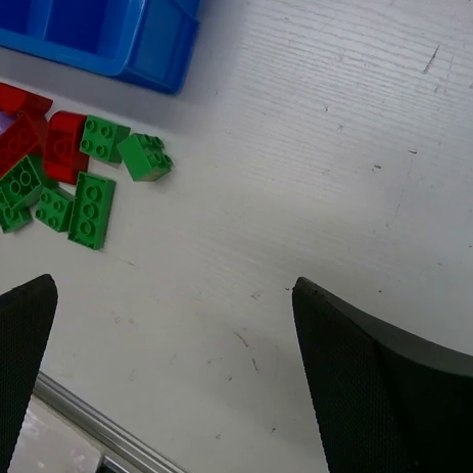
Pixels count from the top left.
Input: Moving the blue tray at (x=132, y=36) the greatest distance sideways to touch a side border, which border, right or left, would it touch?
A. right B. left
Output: A
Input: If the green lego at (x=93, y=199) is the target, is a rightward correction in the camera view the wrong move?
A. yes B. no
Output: A
